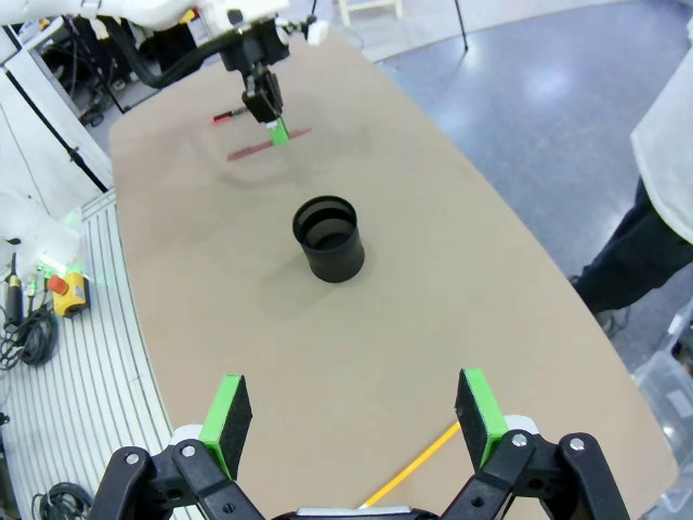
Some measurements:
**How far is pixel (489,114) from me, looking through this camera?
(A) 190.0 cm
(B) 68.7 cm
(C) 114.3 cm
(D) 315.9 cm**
(A) 190.0 cm

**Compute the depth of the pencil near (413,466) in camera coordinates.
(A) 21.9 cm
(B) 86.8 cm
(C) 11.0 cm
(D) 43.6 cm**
(D) 43.6 cm

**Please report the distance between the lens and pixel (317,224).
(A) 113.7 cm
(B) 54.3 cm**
(B) 54.3 cm

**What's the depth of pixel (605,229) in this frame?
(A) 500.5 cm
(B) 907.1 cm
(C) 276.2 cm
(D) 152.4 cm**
(D) 152.4 cm

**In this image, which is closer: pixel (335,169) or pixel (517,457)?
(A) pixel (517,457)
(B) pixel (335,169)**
(A) pixel (517,457)

